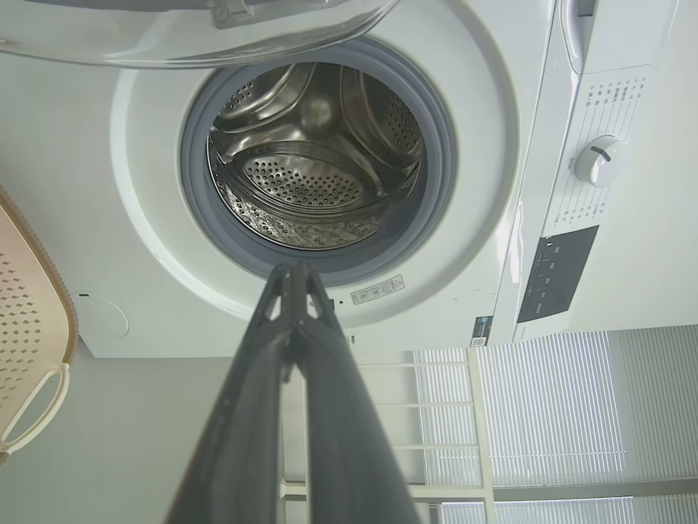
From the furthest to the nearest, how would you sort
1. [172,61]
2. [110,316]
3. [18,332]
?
[110,316]
[18,332]
[172,61]

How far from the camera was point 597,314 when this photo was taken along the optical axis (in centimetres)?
63.7

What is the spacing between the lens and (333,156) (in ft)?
2.699

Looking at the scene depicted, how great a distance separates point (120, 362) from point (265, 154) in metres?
0.579

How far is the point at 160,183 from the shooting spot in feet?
1.454

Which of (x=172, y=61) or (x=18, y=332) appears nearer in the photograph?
(x=172, y=61)

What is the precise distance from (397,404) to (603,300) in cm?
148.1

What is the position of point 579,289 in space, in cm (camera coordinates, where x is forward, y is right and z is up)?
(58.9, 34.9, -4.1)

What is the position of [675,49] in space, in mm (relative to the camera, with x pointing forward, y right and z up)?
(396, 347, 226)

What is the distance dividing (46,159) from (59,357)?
0.259 meters

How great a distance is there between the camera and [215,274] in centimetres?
53.0

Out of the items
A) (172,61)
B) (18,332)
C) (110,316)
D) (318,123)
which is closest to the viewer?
(172,61)

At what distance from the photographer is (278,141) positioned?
2.619 feet

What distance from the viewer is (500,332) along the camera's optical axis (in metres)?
0.601

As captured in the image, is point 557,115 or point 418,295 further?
point 418,295

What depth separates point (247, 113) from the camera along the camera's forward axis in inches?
29.74

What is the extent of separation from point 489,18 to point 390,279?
0.336 meters

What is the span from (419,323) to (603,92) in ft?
1.204

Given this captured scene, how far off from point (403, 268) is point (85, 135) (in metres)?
0.454

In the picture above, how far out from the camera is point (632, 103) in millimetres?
419

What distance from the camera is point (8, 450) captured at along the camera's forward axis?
32.2 cm

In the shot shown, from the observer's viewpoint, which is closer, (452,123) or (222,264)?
(452,123)

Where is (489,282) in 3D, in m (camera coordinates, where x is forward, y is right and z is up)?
(0.540, 0.197, -0.029)
